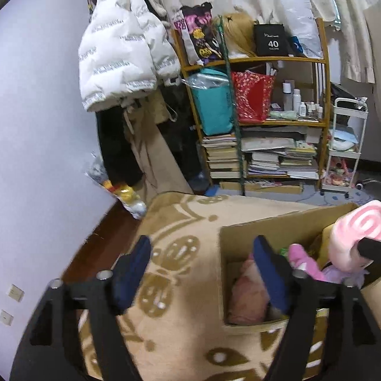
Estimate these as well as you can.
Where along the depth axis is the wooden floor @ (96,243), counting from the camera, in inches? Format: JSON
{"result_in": 41.2}
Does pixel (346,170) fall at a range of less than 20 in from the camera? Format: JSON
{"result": false}
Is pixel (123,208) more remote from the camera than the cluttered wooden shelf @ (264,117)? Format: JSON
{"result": true}
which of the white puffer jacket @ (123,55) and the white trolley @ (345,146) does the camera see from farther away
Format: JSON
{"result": "white trolley"}
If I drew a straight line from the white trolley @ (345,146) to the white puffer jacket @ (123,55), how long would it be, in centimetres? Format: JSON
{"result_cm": 106.3}
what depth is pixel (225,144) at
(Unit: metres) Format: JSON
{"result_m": 0.906}
